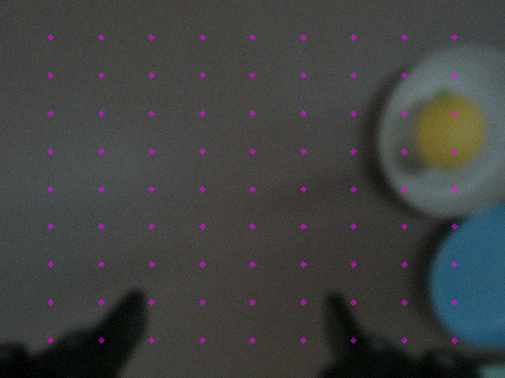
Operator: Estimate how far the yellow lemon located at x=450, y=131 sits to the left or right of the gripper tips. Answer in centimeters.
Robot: 21.5 cm right
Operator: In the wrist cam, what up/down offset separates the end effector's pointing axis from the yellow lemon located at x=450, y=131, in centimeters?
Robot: 11.2 cm up
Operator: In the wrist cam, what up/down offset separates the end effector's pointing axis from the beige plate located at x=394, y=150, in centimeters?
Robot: 9.5 cm up
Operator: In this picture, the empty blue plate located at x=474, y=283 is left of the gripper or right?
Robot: right
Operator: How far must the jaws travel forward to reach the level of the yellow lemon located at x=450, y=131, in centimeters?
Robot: roughly 16.4 cm
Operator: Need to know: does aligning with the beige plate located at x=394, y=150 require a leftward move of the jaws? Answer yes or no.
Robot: no
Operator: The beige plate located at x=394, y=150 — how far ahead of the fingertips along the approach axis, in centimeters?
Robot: roughly 21.5 cm
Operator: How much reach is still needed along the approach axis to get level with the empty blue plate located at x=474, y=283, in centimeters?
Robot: roughly 23.7 cm
